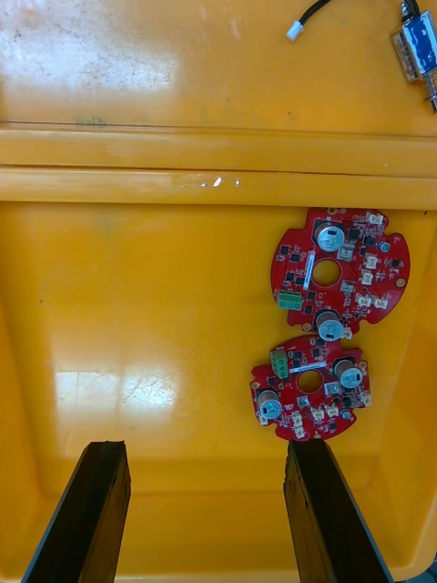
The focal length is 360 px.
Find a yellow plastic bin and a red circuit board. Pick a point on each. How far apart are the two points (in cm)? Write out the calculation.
Yellow plastic bin: at (138, 280), depth ≈ 25.0 cm
Red circuit board: at (330, 410), depth ≈ 27.9 cm
Difference in the image plane ≈ 17.6 cm
Depth difference = 27.9 - 25.0 = 2.9 cm
Distance = √(difference in the image plane² + depth difference²) = √(17.6² + 2.9²) = 17.8 cm
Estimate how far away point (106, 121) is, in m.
0.213
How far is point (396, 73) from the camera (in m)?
0.208
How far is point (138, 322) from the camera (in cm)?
26.2
